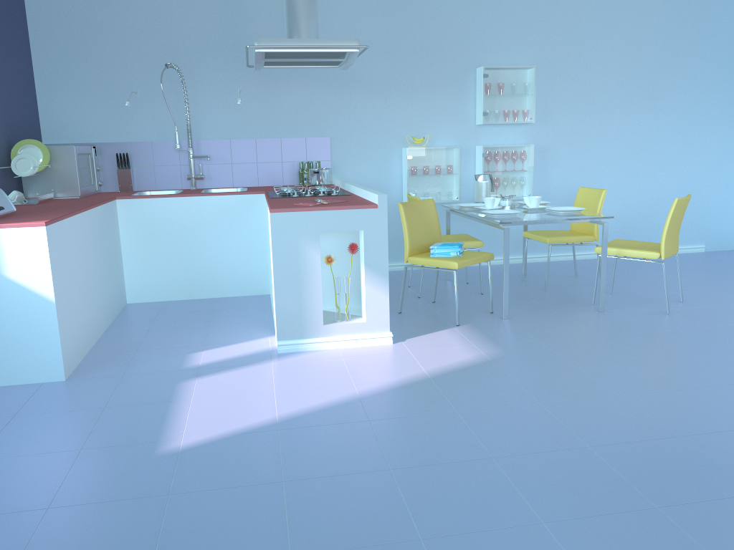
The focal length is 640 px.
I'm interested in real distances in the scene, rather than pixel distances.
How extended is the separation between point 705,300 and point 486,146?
201cm

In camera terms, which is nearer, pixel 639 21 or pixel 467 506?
pixel 467 506

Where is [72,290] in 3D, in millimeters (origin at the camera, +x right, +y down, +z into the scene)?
(-1480, 77, 3189)

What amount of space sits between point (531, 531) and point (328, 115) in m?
3.93

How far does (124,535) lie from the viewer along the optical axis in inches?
70.0

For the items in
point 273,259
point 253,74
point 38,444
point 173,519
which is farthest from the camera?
point 253,74

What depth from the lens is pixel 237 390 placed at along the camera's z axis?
9.24 feet

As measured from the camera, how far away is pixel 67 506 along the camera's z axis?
193 cm

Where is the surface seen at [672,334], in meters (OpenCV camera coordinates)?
(1.66, 0.32, 3.46)

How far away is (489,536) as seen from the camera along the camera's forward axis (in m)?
1.73

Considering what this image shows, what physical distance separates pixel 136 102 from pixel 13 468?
3.32 metres

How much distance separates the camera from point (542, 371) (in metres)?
2.95

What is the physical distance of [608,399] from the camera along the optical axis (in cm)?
262

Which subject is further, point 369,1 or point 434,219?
point 369,1

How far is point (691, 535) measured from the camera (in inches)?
67.3

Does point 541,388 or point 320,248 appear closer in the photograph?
point 541,388

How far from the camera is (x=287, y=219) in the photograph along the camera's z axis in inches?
126

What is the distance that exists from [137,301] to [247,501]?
9.50 feet

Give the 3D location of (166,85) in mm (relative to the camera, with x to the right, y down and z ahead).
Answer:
(-1514, -1433, 4805)

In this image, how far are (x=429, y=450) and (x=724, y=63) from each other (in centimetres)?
508

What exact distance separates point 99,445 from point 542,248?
4227 millimetres

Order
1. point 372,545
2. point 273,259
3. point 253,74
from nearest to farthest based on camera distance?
point 372,545 < point 273,259 < point 253,74

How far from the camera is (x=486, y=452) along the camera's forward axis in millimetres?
2197
